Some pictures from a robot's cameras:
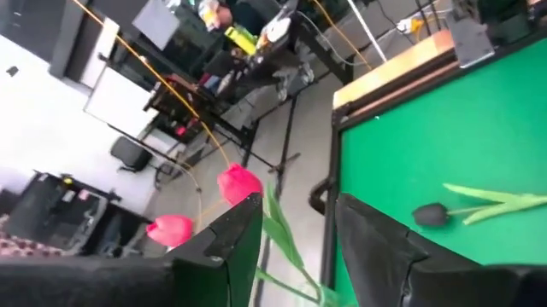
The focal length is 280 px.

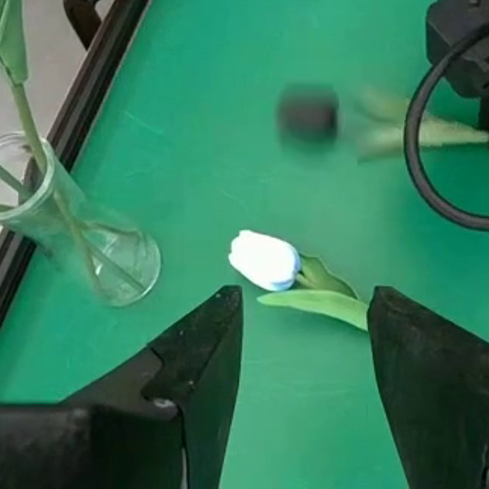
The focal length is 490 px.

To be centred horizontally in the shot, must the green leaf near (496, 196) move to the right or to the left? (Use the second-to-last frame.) left
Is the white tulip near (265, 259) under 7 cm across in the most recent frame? yes
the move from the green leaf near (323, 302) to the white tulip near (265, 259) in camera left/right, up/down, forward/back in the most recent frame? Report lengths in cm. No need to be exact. left: 4 cm, up: 3 cm and forward: 2 cm
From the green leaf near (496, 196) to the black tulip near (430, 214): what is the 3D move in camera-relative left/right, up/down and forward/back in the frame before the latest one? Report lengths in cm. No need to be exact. left: 7 cm, down: 3 cm and forward: 4 cm
